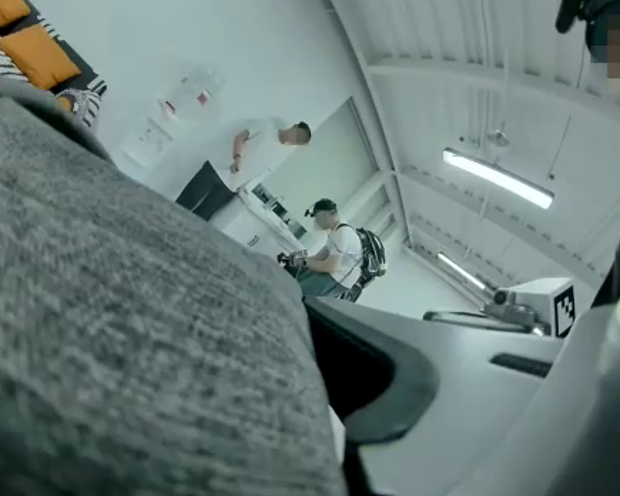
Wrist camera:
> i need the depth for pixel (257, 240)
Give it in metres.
1.894
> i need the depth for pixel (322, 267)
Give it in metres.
1.635
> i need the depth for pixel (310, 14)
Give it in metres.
1.188
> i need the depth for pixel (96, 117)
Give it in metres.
0.888
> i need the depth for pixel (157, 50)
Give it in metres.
0.848
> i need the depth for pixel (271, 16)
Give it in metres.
1.065
